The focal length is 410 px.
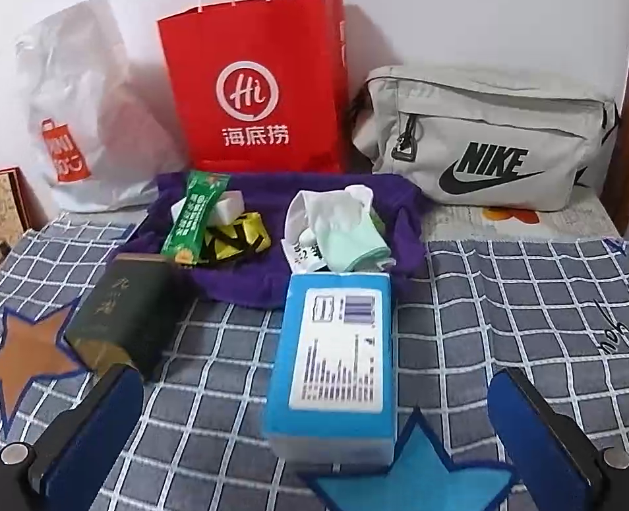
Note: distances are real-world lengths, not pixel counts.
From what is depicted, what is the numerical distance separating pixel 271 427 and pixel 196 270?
0.689ft

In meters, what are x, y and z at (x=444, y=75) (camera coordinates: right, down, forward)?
(0.162, -0.225, 0.456)

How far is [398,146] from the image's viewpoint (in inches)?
20.09

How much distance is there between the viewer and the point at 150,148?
546 millimetres

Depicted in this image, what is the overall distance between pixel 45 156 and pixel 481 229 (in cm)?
64.9

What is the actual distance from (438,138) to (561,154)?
0.172m

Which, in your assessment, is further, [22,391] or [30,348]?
[30,348]

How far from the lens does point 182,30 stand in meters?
0.451

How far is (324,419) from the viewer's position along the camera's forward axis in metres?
0.255

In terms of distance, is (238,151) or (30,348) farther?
(238,151)

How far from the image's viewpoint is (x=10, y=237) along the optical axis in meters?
0.831

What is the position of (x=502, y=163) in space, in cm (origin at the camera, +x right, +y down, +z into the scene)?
(24.0, -11.7, 46.9)

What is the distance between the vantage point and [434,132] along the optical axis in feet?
1.573

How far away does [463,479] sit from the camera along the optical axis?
251 mm

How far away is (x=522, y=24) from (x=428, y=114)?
0.236 m

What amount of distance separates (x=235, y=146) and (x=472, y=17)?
0.398 metres

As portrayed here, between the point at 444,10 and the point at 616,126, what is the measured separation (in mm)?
359

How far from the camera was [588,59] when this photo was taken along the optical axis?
0.480m

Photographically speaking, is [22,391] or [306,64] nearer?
[22,391]

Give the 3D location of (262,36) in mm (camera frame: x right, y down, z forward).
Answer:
(-64, -268, 444)

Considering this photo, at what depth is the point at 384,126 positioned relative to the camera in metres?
0.515

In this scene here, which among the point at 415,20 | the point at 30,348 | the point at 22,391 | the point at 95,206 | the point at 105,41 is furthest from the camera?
the point at 95,206

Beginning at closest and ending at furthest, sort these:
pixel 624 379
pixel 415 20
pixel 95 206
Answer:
1. pixel 624 379
2. pixel 415 20
3. pixel 95 206
